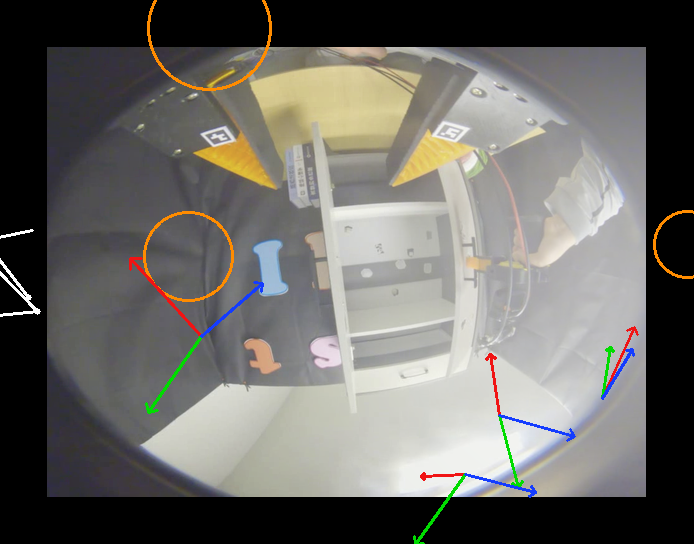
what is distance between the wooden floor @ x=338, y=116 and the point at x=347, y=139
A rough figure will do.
Roughly 0.17 m.
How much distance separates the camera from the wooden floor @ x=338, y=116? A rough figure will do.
It's about 0.43 m away.
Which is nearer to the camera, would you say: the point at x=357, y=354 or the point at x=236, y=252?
It looks like the point at x=357, y=354 is nearer.
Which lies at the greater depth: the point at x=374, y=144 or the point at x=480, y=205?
It would be the point at x=480, y=205.
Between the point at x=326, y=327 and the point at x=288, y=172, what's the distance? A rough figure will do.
Just about 0.84 m.
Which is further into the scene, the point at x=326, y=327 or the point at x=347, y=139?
The point at x=326, y=327 is the farther one.
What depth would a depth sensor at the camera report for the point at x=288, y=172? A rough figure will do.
It's roughly 0.63 m from the lens.
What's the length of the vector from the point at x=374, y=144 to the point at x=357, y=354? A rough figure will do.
My estimate is 0.97 m.
